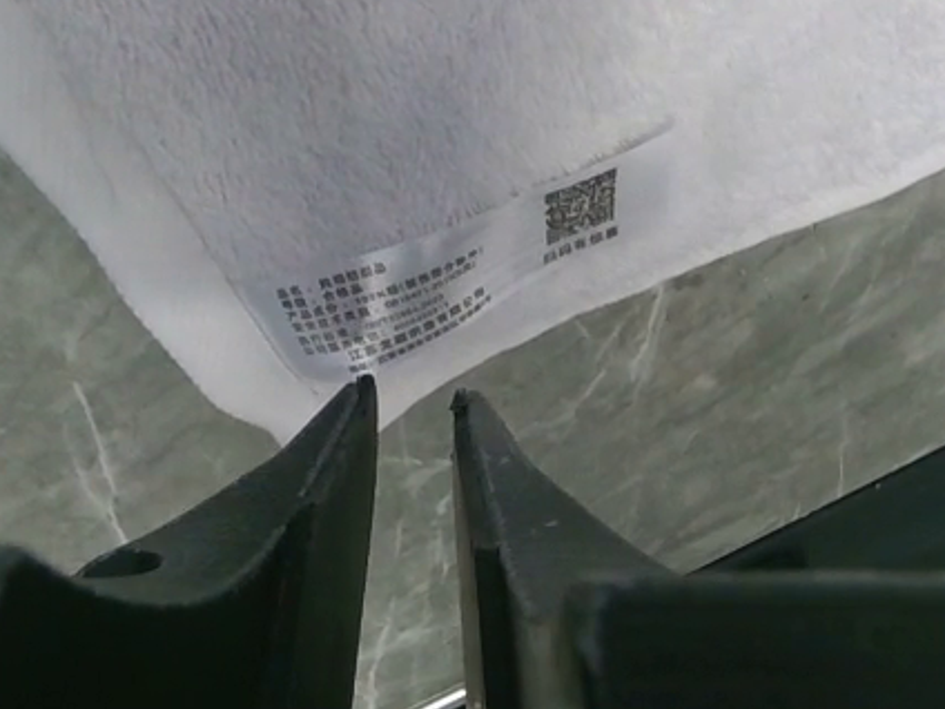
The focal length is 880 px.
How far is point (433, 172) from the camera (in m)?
0.166
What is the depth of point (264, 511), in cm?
9.0
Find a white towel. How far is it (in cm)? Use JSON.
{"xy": [286, 16], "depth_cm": 13.9}
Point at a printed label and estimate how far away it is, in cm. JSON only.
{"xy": [359, 313], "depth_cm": 18.2}
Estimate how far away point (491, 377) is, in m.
0.210
